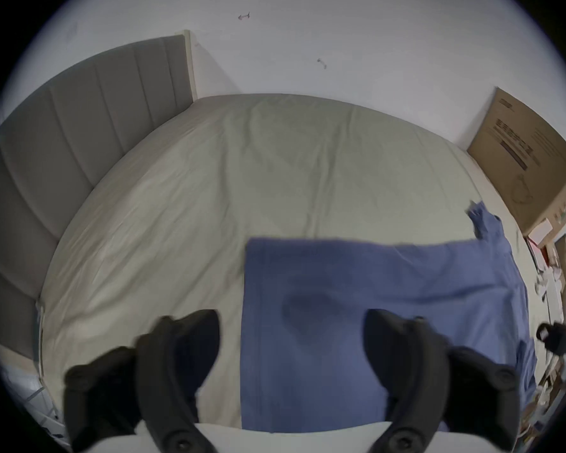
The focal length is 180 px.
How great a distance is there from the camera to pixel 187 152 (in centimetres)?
33.2

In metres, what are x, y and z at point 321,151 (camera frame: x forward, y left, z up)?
(0.334, -0.075, 0.149)

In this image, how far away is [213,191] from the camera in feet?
0.836

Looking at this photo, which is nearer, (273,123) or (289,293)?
(289,293)

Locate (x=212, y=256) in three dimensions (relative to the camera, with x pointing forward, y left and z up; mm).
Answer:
(193, 79, -33)

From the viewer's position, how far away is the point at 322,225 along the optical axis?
8.79 inches

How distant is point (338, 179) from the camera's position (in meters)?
0.282

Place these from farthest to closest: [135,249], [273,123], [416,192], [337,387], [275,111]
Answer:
[275,111]
[273,123]
[416,192]
[135,249]
[337,387]

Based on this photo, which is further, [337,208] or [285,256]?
[337,208]

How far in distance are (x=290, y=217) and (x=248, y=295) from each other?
0.109 metres

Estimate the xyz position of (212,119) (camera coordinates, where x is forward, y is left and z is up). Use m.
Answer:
(0.449, 0.209, 0.314)

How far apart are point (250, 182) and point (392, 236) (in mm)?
218

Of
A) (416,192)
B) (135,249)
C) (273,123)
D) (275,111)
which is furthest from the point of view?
(275,111)

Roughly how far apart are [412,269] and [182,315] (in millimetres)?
270

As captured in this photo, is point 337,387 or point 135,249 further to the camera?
point 135,249

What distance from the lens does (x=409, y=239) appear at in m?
0.215

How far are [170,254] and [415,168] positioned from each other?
50.5 cm

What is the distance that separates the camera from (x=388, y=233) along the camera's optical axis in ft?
0.722

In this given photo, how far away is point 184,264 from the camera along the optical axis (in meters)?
0.184

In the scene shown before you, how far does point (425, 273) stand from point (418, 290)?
28mm

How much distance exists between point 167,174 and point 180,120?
1.152ft

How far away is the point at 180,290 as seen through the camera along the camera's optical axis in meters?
0.166

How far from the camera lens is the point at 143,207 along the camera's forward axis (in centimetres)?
23.7
